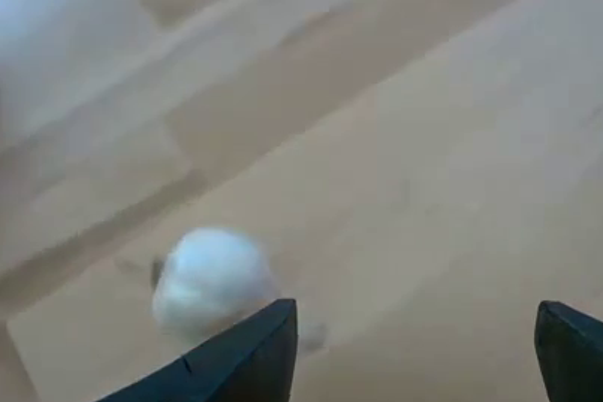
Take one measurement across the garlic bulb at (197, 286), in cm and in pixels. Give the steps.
Actual size: about 4.5 cm
Edge pixels: (153, 313), (261, 248)
Apparent size = sqrt((261 - 153)^2 + (313 - 248)^2) = 126 px
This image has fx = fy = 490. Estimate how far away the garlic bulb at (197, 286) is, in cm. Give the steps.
Depth = focal length * actual size / apparent size = 490 * 4.5 / 126 = 17.5 cm
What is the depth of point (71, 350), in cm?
20.9
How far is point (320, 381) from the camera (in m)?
0.20
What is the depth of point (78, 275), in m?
0.22
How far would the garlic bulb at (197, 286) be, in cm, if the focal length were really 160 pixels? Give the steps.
Depth = focal length * actual size / apparent size = 160 * 4.5 / 126 = 5.7 cm
